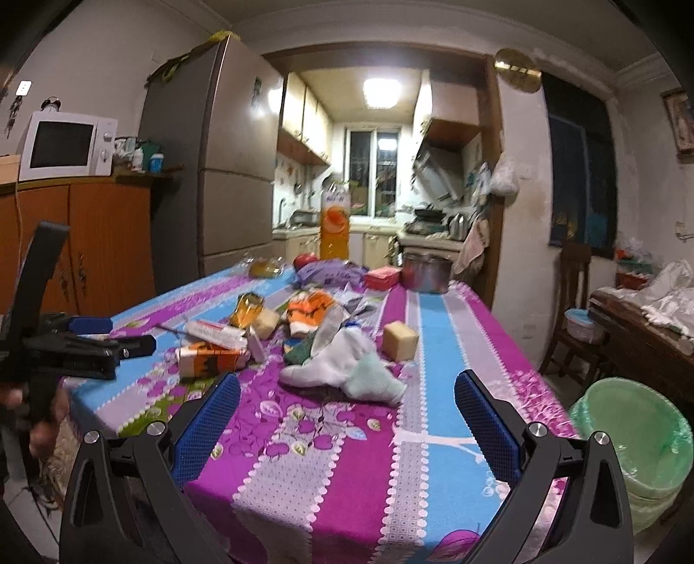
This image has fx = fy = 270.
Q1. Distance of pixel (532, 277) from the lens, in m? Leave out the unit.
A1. 1.338

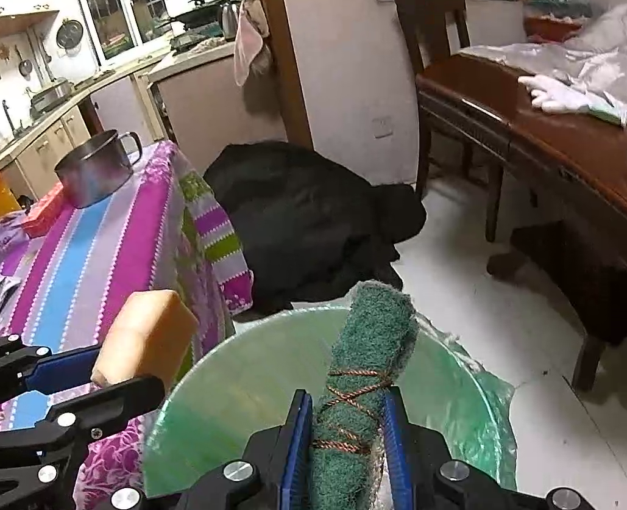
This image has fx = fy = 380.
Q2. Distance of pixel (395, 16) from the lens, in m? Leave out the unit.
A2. 1.255

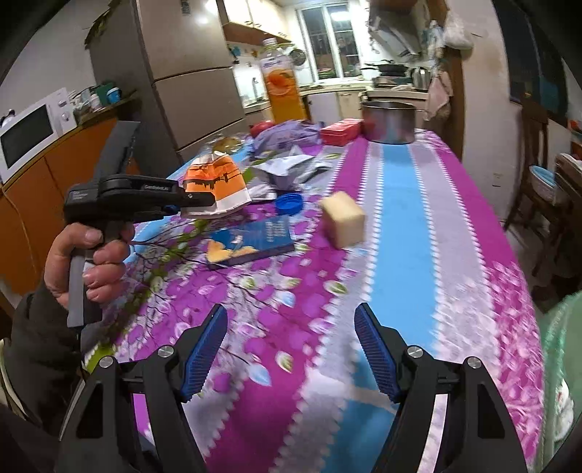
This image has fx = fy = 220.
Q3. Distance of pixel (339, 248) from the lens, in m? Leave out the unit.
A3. 0.221

